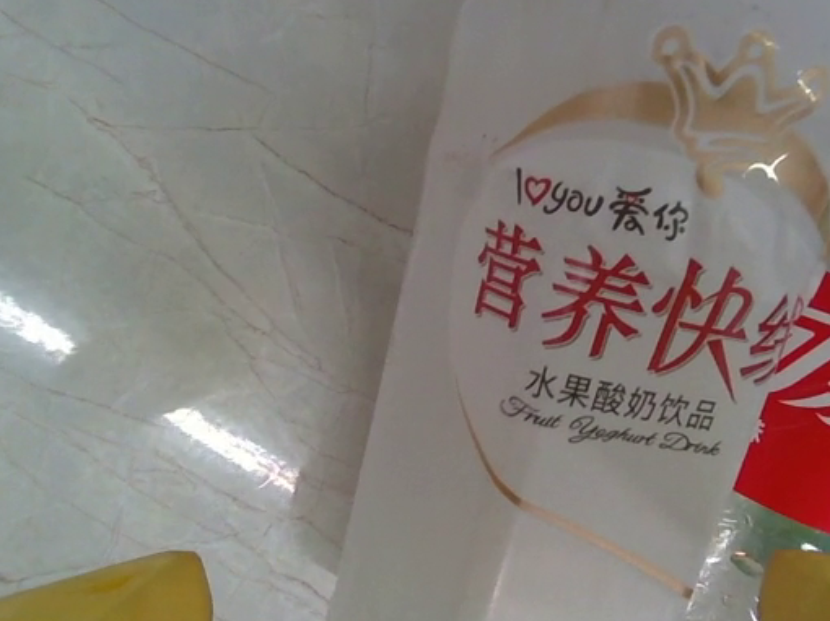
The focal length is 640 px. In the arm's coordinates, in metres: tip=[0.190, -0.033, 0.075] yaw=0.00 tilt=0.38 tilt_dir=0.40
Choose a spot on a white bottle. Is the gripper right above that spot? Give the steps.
White bottle: at (602, 358)
Going straight down, the gripper lands at: (484, 585)
Error right in the image ≈ 0.014 m
Error up in the image ≈ 0.035 m
Image right, in the arm's axes = (cos(yaw), sin(yaw)) = (cos(0.00), sin(0.00)) = (1.000, 0.000)
Image up, in the arm's axes = (-sin(yaw), cos(yaw)) = (0.000, 1.000)
Move = error right · image right + error up · image up = 0.014 · (1.000, 0.000) + 0.035 · (0.000, 1.000) = (0.014, 0.035) m
Goal = tip + move = (0.190, -0.033) + (0.014, 0.035) = (0.204, 0.002) m
Length of the move = √(0.014² + 0.035²) = 0.038 m
Lined up (within 0.02 m)? 0.038 ≥ 0.02, so no
